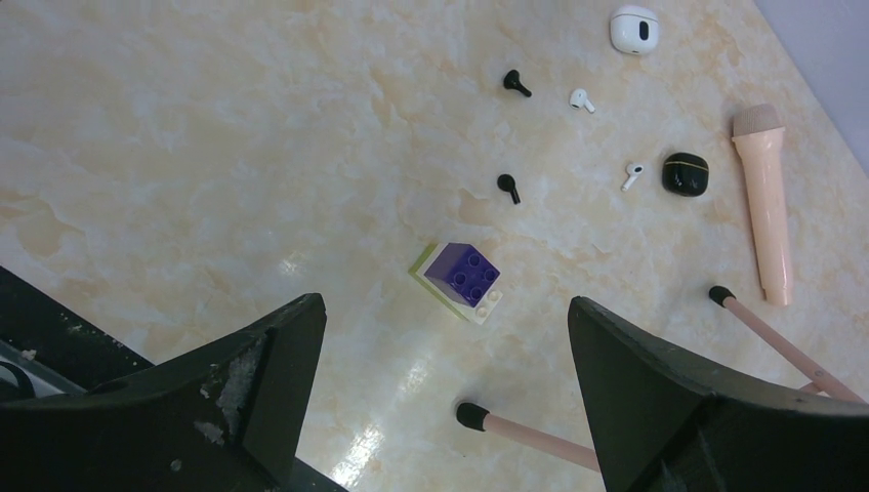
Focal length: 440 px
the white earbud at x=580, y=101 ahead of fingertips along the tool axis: 30.6 centimeters
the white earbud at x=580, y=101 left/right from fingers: Right: 13.5 centimeters
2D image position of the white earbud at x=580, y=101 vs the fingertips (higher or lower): Higher
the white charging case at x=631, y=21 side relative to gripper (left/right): Right
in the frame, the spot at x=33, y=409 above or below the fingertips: Below
